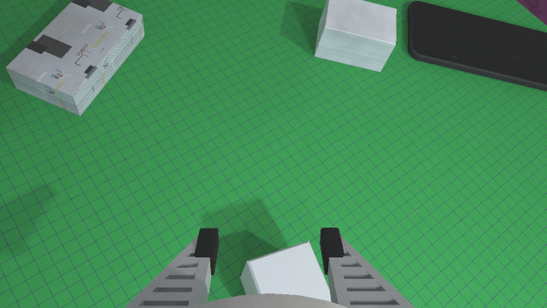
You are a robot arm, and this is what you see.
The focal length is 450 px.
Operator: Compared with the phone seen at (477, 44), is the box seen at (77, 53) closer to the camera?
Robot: Yes
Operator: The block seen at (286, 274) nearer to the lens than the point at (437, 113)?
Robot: Yes
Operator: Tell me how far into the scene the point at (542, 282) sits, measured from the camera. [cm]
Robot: Looks like 32.5 cm.
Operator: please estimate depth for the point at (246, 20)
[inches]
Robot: About 16.0 in from the camera.
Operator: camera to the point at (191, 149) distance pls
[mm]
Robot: Approximately 332 mm.
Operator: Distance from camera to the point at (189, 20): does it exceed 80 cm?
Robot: No
